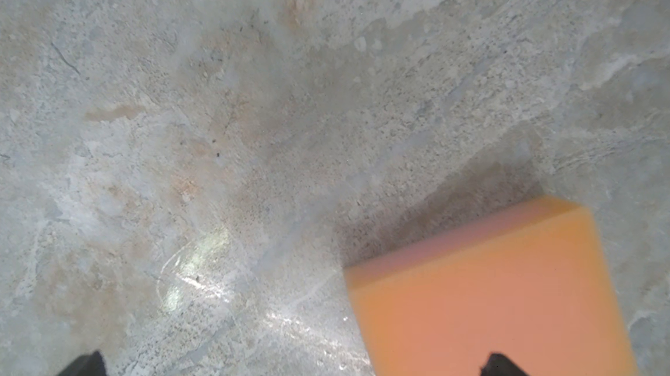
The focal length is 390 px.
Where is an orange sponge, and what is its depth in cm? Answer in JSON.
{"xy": [504, 286], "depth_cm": 15.5}
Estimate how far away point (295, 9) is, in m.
0.181
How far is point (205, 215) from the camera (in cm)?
18.9
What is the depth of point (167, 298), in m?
0.193
